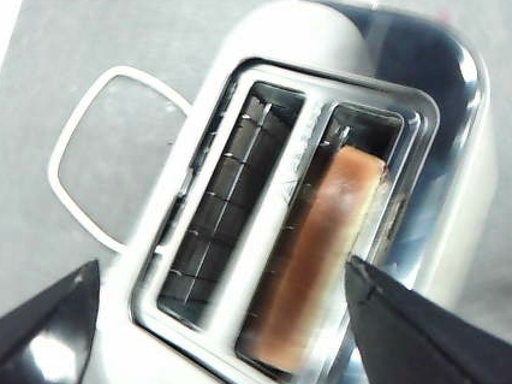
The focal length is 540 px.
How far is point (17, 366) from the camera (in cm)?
8.9
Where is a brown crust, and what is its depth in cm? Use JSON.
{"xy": [295, 297], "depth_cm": 26.1}
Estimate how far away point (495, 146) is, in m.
0.415
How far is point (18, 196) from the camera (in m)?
0.633
